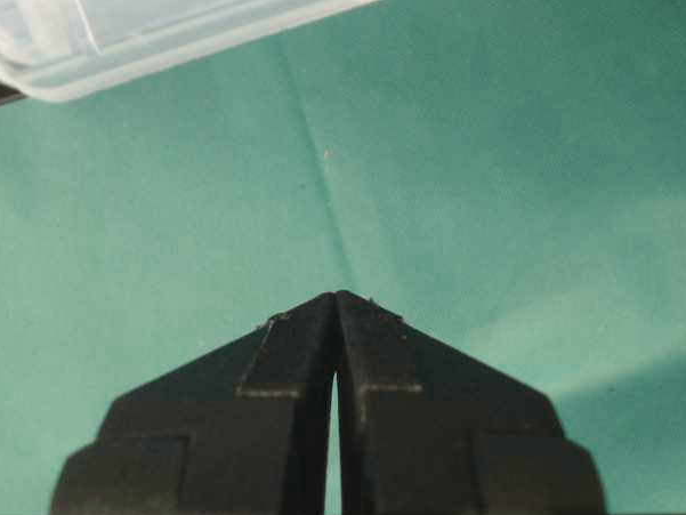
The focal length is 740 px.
**How far away does the spot at (148, 236) sit from the point where this was shot? (Unit: mm)**
273 millimetres

**Find the distance between the spot at (70, 283) and the camera. (Unit: mm)**
272 millimetres

**How distant is the spot at (303, 228) from the spot at (441, 251)? (Unit: mm)**
56 millimetres

